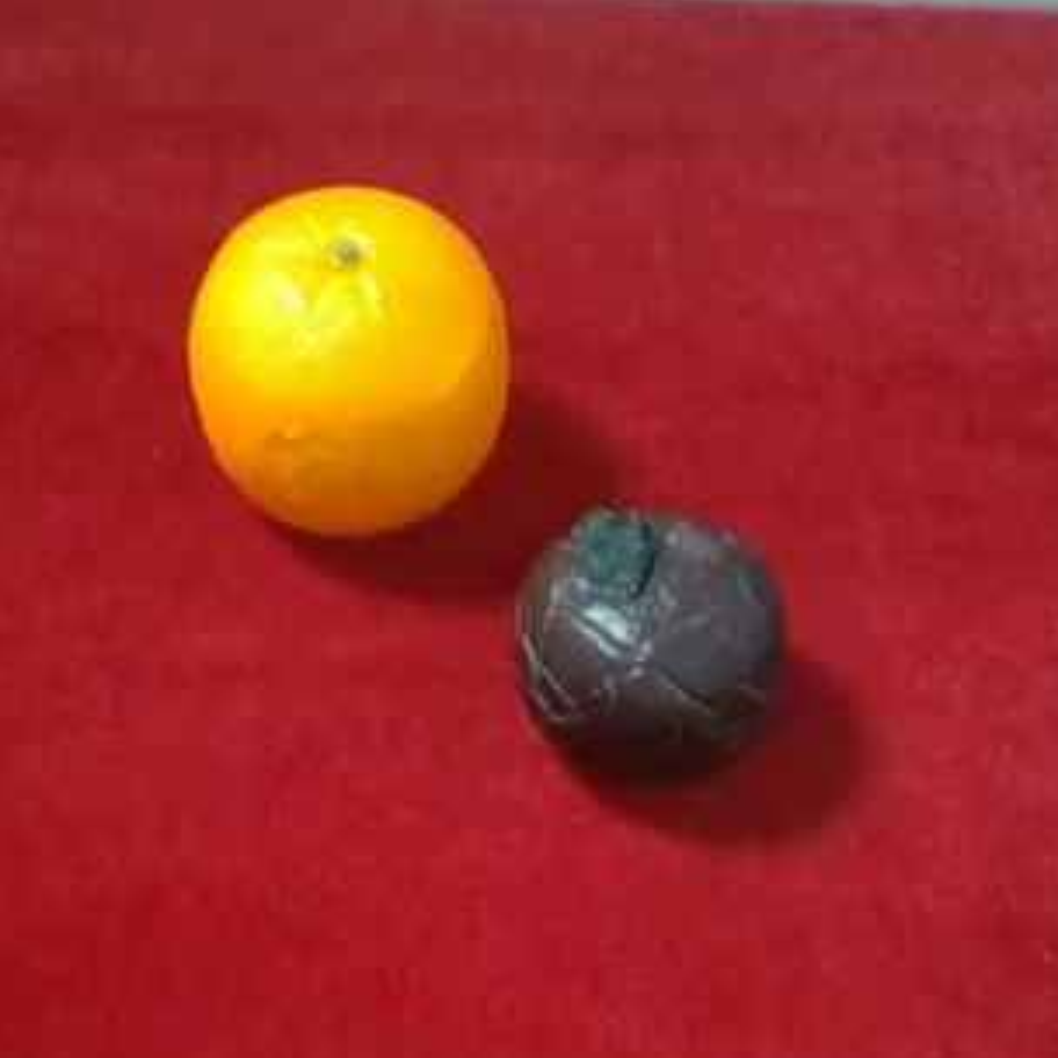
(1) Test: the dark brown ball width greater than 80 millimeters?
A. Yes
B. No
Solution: B.
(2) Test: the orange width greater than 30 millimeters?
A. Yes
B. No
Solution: A.
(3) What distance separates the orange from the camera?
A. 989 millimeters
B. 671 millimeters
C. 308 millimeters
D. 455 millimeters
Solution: D.
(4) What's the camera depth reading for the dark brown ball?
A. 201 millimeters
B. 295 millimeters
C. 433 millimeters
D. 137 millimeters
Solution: C.
